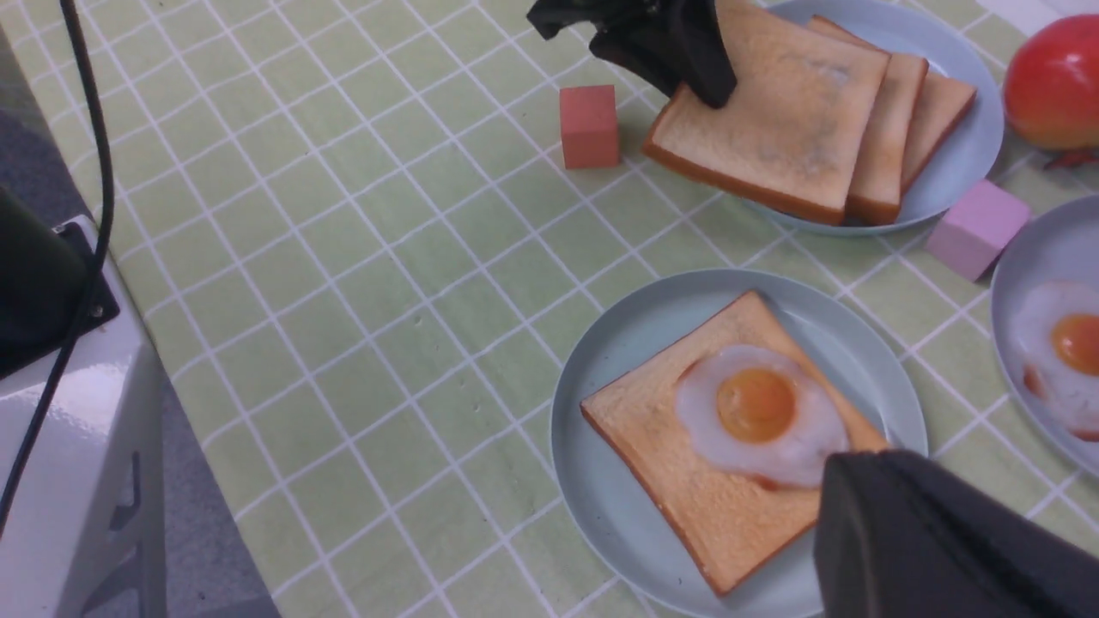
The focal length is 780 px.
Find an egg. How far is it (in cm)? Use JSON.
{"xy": [760, 412], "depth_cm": 38.7}
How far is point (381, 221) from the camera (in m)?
0.492
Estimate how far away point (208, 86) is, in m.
0.557
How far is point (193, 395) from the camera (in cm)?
44.6
